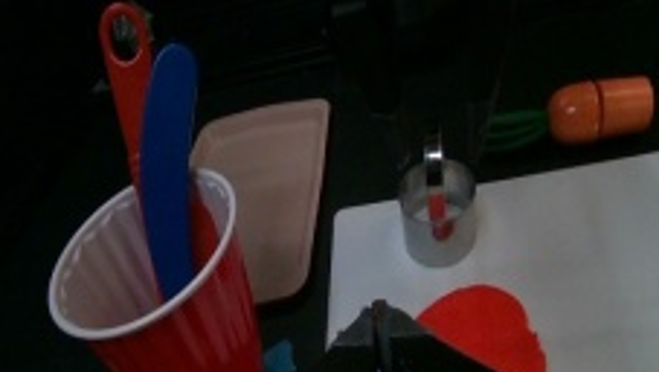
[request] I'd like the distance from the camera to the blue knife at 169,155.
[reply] Depth: 255 millimetres.
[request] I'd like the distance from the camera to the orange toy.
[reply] Depth: 361 millimetres.
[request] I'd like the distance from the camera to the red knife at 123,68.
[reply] Depth: 256 millimetres.
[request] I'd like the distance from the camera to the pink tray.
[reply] Depth: 444 millimetres.
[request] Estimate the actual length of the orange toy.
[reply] 79 millimetres.
